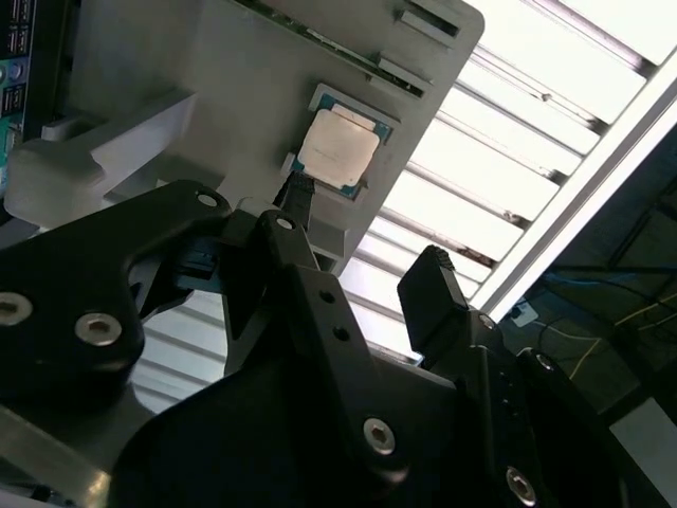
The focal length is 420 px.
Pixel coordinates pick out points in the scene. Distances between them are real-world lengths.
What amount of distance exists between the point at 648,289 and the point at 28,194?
156.7 centimetres

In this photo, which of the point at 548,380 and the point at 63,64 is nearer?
the point at 548,380

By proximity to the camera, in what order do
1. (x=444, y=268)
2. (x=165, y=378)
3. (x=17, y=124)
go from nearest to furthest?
(x=444, y=268)
(x=17, y=124)
(x=165, y=378)

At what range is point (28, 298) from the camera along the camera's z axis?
0.062 meters

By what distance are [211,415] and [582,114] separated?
0.298 m

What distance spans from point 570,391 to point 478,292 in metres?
0.243

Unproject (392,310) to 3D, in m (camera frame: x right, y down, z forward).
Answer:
(0.047, 0.051, 0.356)

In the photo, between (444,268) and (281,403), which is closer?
(281,403)

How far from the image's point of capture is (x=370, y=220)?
30.7 centimetres

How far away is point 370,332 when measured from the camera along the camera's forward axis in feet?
1.208

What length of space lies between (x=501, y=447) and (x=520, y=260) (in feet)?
0.914

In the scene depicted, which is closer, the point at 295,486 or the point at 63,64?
the point at 295,486

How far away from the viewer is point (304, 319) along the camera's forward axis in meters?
0.081

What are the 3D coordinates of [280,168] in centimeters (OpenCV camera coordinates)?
(-3.9, -5.6, 28.8)

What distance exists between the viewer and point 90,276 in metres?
0.071

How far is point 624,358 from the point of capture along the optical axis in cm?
134.4

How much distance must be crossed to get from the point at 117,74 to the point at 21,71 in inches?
1.99

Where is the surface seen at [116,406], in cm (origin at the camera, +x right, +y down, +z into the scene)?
(-3.3, 2.4, 6.3)

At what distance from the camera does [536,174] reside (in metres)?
0.292

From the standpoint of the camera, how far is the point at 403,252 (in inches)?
12.88

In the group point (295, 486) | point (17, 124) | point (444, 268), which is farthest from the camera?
point (17, 124)

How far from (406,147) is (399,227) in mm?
63

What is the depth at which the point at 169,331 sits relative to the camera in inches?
14.79
